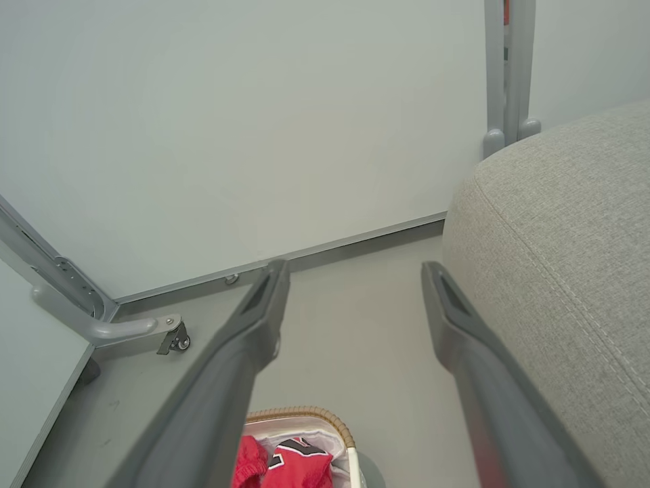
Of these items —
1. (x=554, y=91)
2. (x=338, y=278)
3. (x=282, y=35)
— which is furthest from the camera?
(x=338, y=278)

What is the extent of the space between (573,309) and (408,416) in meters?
0.36

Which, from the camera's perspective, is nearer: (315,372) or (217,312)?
(315,372)

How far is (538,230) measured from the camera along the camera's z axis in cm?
26.3

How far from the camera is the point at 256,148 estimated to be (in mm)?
621

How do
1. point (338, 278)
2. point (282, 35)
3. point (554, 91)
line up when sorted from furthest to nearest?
point (338, 278), point (554, 91), point (282, 35)

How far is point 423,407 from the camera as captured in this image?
1.644 ft

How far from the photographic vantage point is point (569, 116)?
1.942ft

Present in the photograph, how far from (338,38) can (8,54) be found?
0.51 meters

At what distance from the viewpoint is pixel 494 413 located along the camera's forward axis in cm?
6.1

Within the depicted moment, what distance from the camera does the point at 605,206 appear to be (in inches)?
9.37

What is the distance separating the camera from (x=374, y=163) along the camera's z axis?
2.112ft

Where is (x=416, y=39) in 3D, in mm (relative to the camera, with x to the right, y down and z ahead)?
(144, -323, 513)

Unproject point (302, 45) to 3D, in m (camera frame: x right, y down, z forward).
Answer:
(-0.035, -0.309, 0.517)

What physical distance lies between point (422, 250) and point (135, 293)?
0.71m

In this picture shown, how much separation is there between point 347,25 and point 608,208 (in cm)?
44.3

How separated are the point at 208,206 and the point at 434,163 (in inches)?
18.24

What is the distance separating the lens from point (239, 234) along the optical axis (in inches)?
29.20

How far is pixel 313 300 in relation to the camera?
0.75m

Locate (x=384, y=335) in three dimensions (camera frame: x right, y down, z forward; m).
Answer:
(0.112, 0.172, 0.622)

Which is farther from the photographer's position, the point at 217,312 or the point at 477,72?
the point at 217,312

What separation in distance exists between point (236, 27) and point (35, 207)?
0.55m

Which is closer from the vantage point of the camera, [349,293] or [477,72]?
[477,72]
